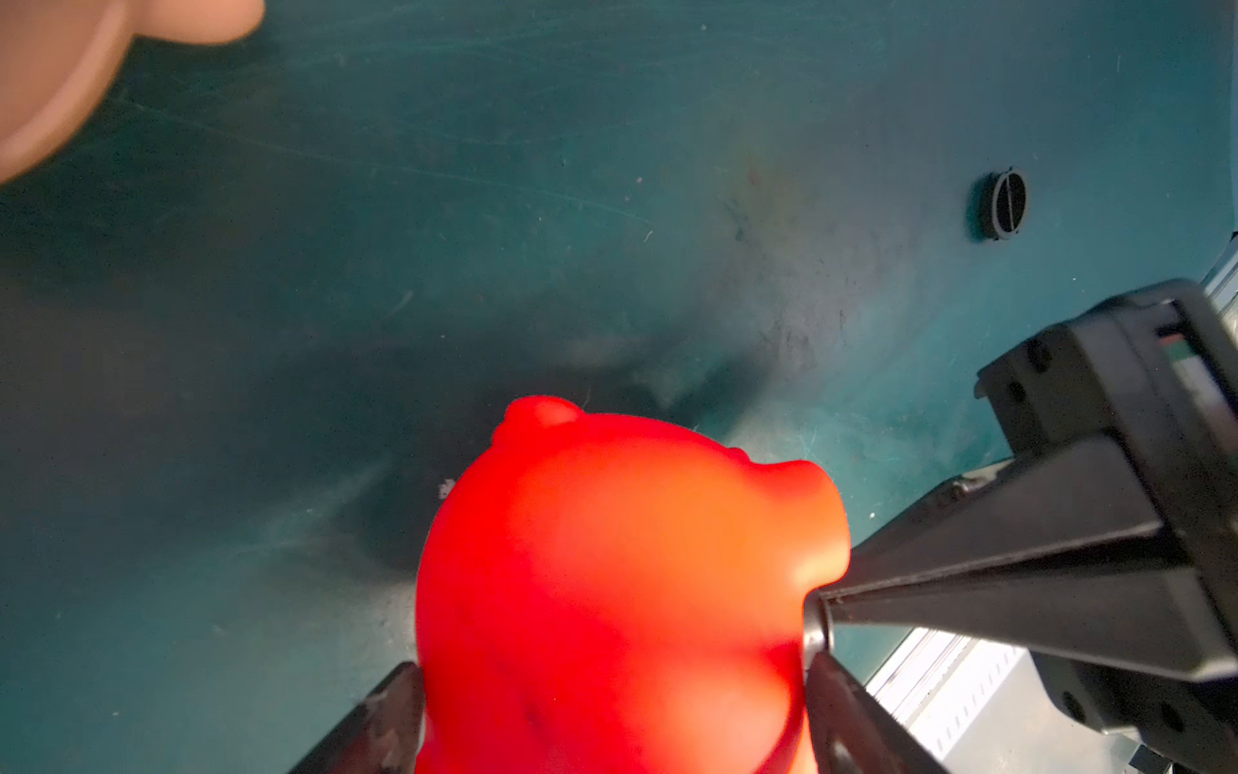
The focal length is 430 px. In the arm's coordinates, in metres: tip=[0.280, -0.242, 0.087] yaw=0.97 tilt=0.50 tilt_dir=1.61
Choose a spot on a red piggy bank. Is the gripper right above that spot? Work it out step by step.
Red piggy bank: pixel (625, 560)
Spot straight below the gripper: (613, 647)
Error right in the image ≈ 0.002 m
Error up in the image ≈ 0.021 m
Image right, in the arm's axes = (cos(yaw), sin(yaw)) = (cos(0.97), sin(0.97)) = (0.565, 0.825)
Image up, in the arm's axes = (-sin(yaw), cos(yaw)) = (-0.825, 0.565)
Move = error right * image right + error up * image up = 0.002 * (0.565, 0.825) + 0.021 * (-0.825, 0.565) = (-0.016, 0.014) m
Goal = tip + move = (0.280, -0.242) + (-0.016, 0.014) = (0.264, -0.228) m
Distance to move = sqrt((-0.016)^2 + 0.014^2) = 0.021 m
Lined up (within 0.02 m)? 0.021 >= 0.02, so no
